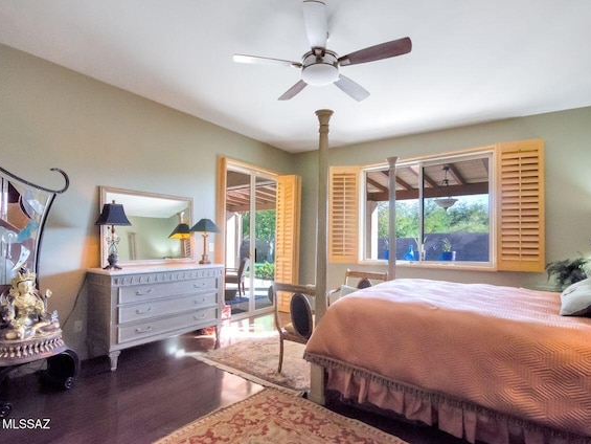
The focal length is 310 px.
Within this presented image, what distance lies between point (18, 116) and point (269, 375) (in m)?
3.20

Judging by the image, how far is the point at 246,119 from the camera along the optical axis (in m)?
4.28

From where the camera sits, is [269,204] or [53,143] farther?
[269,204]

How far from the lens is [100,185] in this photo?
3.30 meters

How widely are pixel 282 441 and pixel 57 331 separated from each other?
1965mm

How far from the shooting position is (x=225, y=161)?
180 inches

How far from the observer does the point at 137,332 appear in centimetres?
308

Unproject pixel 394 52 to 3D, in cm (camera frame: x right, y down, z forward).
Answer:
(66, -112, 209)

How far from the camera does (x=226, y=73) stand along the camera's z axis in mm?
3043

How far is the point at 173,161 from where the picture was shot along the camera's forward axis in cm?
397

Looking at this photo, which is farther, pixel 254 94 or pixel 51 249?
pixel 254 94

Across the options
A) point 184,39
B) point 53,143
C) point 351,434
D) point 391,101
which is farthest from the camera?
point 391,101

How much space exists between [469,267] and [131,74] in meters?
4.61

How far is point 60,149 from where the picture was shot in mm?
3011

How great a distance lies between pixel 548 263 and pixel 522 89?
6.77 feet

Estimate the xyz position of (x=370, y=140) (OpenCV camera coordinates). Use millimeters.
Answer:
(1236, -1334, 5166)

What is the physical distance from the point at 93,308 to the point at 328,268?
349 cm

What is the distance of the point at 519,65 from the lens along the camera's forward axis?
9.25 feet

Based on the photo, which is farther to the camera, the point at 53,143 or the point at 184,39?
the point at 53,143

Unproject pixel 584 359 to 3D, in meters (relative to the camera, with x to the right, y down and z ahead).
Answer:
(1.38, 0.66, 1.51)

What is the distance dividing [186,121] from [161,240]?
1580 mm

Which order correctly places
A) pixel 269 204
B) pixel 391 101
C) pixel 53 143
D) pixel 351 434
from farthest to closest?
pixel 269 204 → pixel 391 101 → pixel 53 143 → pixel 351 434

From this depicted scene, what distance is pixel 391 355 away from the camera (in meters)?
2.02
